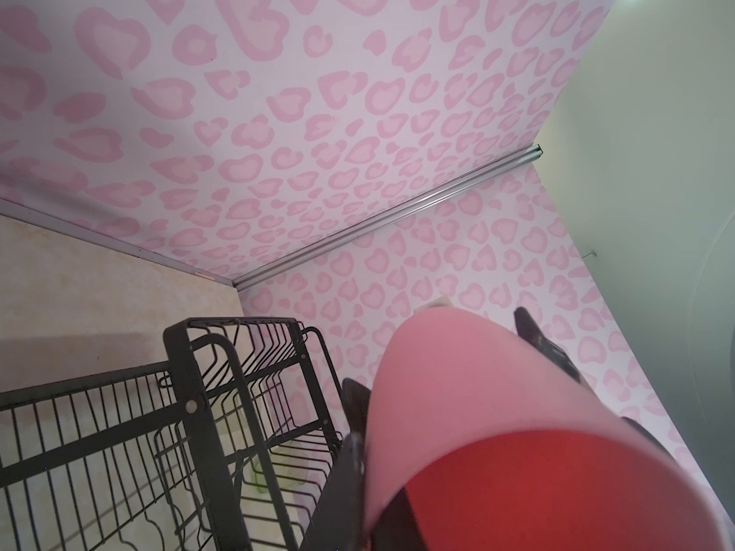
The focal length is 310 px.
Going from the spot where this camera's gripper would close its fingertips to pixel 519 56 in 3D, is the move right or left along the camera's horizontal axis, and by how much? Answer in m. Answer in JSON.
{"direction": "right", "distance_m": 0.280}

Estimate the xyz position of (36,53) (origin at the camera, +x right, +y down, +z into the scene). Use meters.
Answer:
(-0.305, -0.192, 0.280)

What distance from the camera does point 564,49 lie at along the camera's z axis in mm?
599

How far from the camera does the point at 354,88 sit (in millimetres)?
475

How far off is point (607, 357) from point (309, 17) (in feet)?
3.147

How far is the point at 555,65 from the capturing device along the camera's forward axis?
63.3cm

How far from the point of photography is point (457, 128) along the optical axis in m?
0.686

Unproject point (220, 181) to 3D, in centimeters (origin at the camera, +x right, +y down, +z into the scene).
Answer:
(-25.3, -15.2, 52.7)

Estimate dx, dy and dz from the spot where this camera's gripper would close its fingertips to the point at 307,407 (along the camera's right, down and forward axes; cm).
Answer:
(-16.8, 29.6, 76.9)

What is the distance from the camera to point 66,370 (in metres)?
0.369

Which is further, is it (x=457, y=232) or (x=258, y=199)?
(x=457, y=232)

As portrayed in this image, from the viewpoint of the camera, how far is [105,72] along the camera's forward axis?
316 millimetres

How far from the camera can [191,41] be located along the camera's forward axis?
1.069 feet

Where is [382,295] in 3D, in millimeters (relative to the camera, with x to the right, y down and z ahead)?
(43, 53, 897)

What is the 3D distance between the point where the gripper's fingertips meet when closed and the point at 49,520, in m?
0.414

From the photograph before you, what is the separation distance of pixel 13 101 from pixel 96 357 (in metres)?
0.288

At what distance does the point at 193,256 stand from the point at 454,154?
67.3cm

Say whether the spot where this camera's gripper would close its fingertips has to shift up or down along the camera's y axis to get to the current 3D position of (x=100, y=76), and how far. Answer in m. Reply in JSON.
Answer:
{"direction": "up", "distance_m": 0.245}

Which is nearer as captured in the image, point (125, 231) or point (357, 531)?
point (357, 531)

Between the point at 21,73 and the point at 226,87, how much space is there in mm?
185

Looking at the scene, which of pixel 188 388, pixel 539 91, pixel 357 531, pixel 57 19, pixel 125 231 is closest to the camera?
pixel 357 531

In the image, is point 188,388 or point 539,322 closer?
point 188,388

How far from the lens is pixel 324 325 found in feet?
2.952

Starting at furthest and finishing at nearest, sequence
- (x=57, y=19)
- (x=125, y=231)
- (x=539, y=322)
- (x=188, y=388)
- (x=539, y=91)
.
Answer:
(x=539, y=322), (x=539, y=91), (x=125, y=231), (x=57, y=19), (x=188, y=388)

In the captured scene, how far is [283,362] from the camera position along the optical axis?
18.68 inches

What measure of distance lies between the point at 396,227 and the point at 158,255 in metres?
0.602

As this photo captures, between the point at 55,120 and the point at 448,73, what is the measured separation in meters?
0.546
